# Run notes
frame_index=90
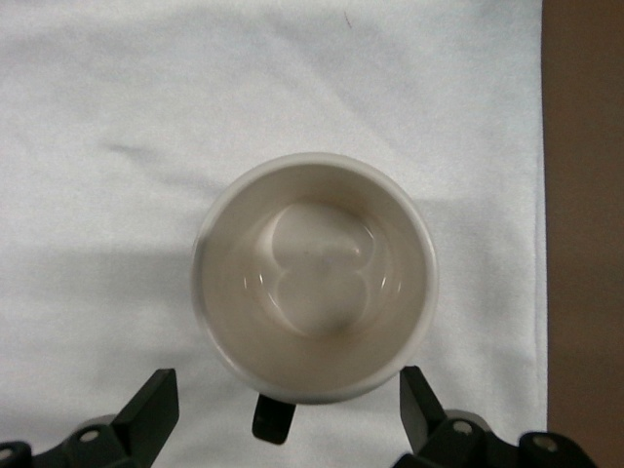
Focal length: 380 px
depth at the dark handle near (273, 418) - 6.7 inches.
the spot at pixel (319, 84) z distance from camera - 9.1 inches.
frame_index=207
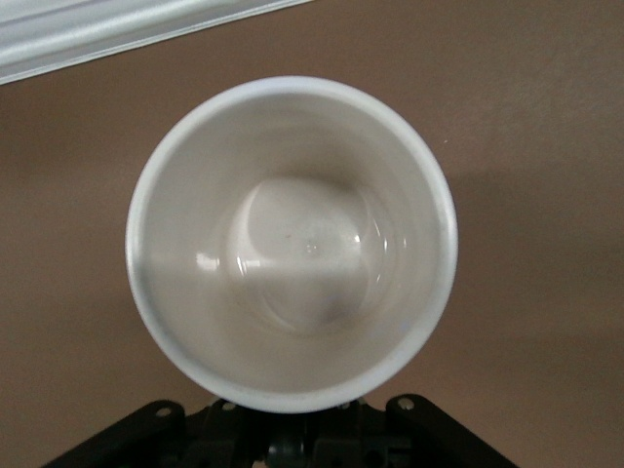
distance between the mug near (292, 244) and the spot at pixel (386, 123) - 3.8 inches.
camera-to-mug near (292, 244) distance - 7.5 inches.
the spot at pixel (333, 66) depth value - 9.8 inches.
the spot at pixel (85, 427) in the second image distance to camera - 11.8 inches.
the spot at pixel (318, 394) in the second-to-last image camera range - 6.3 inches.
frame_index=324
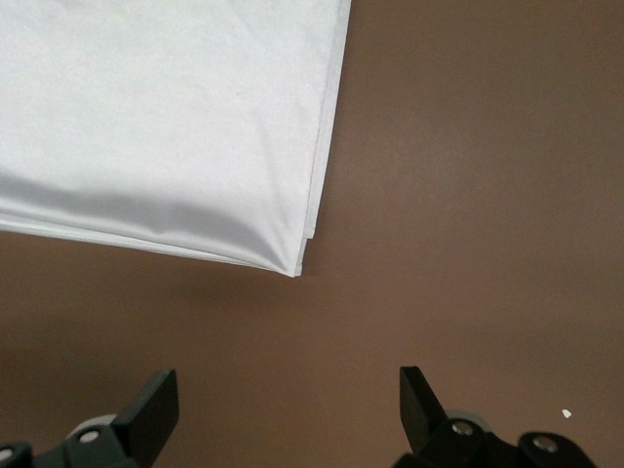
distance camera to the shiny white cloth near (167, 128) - 13.6 inches.
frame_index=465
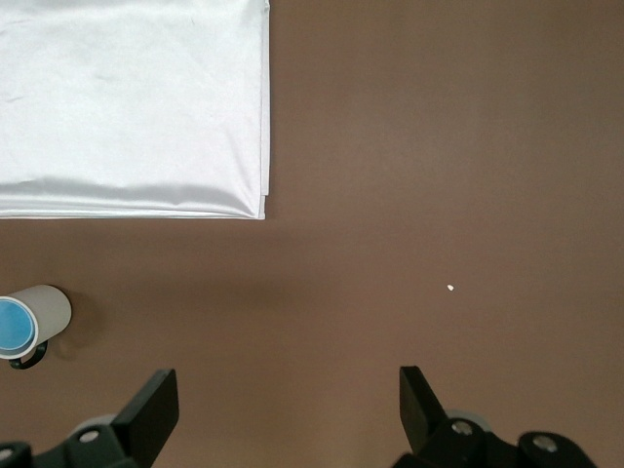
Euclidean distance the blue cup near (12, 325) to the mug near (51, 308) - 2.0 inches.
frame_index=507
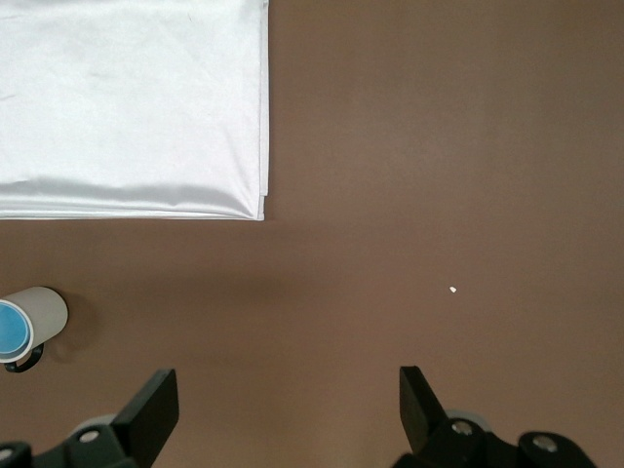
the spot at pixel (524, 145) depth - 22.1 inches.
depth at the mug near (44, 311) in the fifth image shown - 22.3 inches.
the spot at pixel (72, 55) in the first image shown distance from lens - 9.6 inches.
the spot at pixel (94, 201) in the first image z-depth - 9.4 inches.
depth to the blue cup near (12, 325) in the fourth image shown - 21.4 inches.
